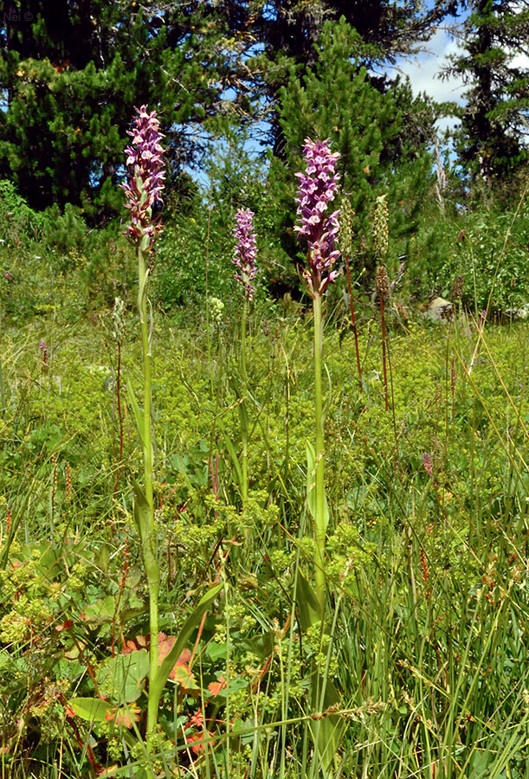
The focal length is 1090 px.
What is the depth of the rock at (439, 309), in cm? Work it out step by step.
Edge pixels: (445, 299), (432, 322)
Actual span: about 15.2 cm
Span in pixels = sqrt((445 - 432)^2 + (322 - 299)^2) = 26 px
Distance = focal length * actual span / span in pixels = 1090 * 15.2 / 26 = 637.2 cm
